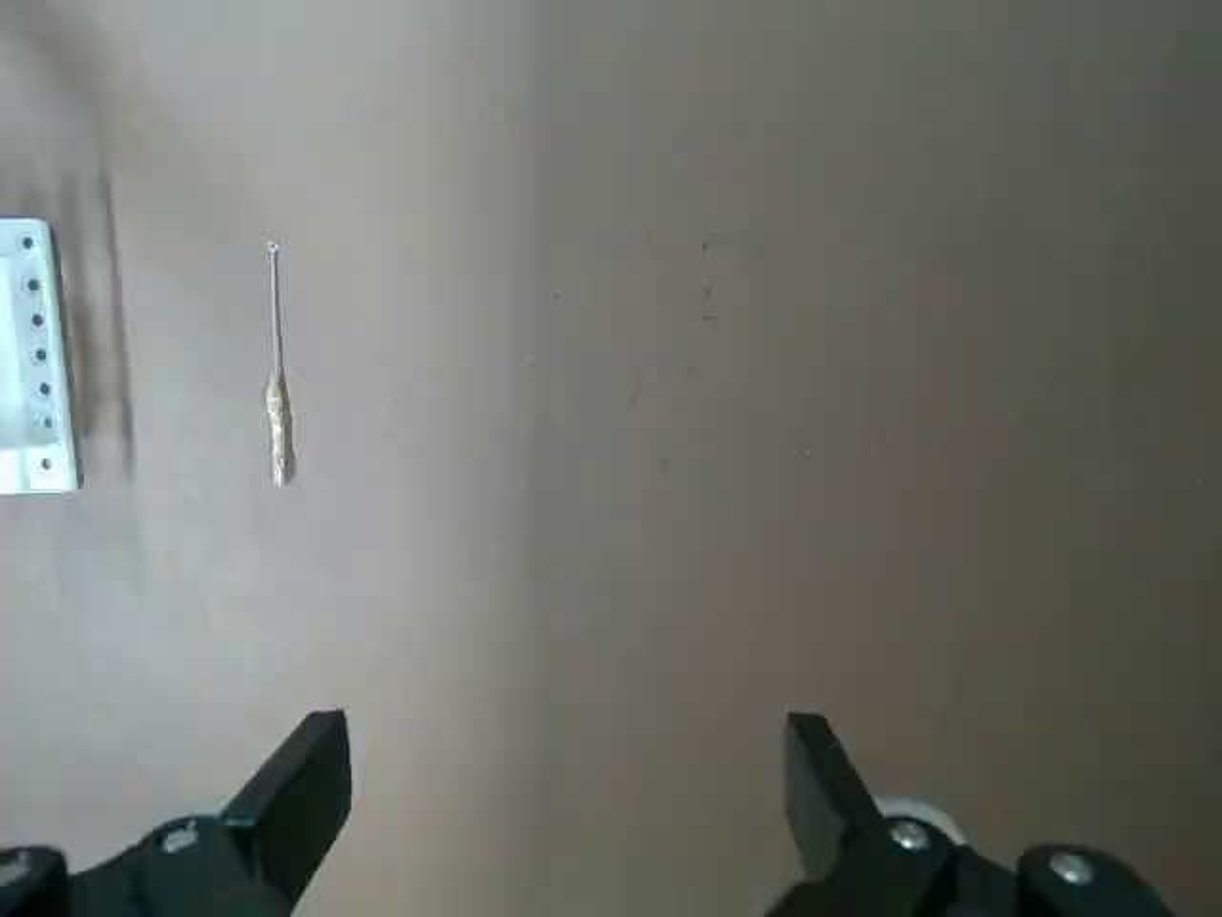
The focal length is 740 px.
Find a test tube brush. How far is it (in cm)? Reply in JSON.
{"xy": [277, 365], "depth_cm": 59.9}
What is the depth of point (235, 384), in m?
0.602
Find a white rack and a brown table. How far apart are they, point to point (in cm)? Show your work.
White rack: at (33, 358), depth: about 58.4 cm
Brown table: at (802, 342), depth: about 58.3 cm
Gap across the image: about 61.2 cm
Depth gap = 58.4 - 58.3 = 0.1 cm
Total distance = sqrt(gap across the image^2 + depth gap^2) = sqrt(61.2^2 + 0.1^2) = 61.2 cm
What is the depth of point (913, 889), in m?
0.086
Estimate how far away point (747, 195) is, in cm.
57.0
